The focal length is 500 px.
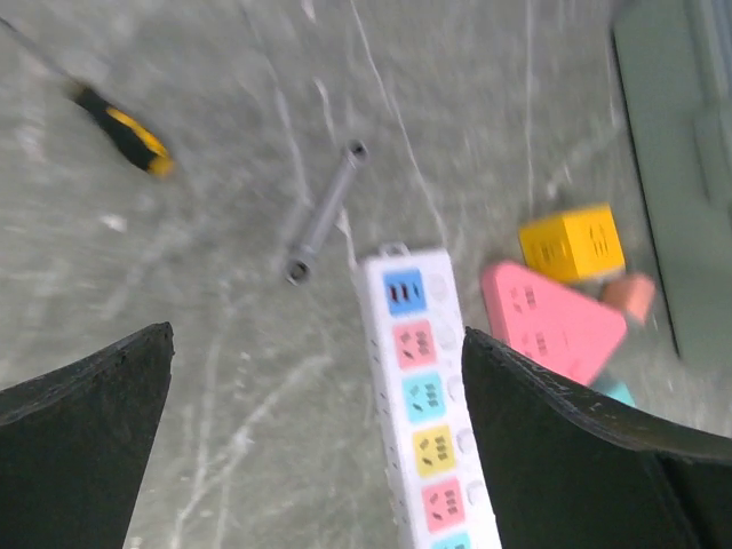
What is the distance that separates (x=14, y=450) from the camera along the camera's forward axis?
0.240 ft

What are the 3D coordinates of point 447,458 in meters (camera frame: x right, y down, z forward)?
(0.063, 0.144, 0.389)

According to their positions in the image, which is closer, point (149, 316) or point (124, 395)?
point (124, 395)

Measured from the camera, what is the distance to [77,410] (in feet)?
0.300

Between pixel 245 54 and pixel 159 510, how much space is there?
357 mm

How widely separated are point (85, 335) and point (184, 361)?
69 millimetres

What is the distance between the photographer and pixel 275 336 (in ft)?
1.246

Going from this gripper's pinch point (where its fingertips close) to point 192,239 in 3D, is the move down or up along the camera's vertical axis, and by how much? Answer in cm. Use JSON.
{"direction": "up", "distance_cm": 4.5}

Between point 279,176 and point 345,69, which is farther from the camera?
point 345,69

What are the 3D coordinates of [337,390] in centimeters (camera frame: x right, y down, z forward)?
(-2.3, 9.3, 39.4)

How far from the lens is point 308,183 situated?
1.344 feet

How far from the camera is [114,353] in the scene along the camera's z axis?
11.1cm

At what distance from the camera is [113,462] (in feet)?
0.351

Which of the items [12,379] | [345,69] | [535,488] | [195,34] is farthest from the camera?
[345,69]

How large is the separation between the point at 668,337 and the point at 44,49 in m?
0.642

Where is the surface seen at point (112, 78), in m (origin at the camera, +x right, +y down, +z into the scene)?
(-0.191, -0.148, 0.359)

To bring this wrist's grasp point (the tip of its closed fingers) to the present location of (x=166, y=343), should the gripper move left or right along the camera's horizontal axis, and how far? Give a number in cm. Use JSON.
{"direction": "left", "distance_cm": 4.6}

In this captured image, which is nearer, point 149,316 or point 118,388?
point 118,388

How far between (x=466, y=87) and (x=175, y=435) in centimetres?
40.6

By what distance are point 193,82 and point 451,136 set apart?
0.775 feet

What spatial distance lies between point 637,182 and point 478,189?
0.217m

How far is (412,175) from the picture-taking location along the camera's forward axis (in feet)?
1.480

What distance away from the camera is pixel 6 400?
0.085 meters

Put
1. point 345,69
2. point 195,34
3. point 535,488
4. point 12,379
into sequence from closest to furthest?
point 535,488, point 12,379, point 195,34, point 345,69

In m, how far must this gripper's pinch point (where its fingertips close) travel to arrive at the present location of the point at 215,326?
0.236

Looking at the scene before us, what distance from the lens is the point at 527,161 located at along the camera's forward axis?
508 mm

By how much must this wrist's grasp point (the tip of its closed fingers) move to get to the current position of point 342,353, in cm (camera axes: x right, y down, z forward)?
(-0.4, 4.6, 25.1)
